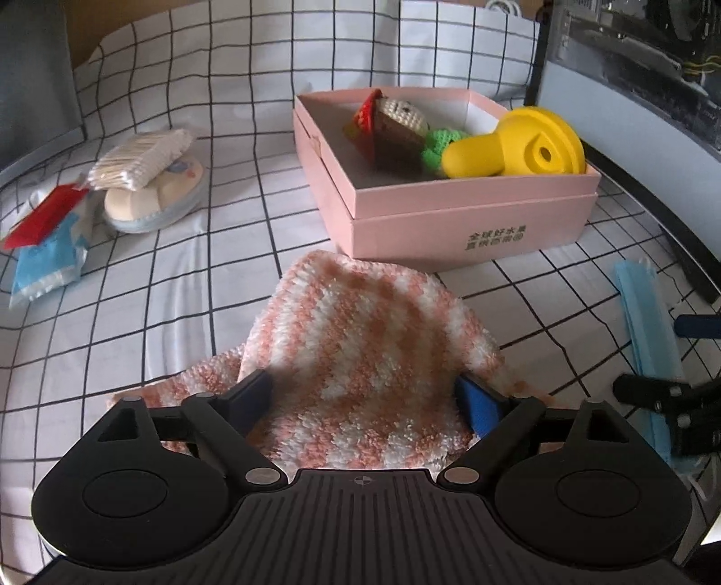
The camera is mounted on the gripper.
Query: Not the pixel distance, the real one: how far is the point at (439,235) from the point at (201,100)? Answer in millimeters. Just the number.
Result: 289
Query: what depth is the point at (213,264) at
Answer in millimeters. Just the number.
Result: 220
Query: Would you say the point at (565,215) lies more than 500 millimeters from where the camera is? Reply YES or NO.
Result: NO
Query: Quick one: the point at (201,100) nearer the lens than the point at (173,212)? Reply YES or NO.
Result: NO
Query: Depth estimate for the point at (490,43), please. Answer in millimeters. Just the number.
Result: 320
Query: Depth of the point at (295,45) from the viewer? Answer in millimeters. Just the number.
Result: 295
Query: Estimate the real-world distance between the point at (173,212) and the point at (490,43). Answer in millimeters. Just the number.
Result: 424
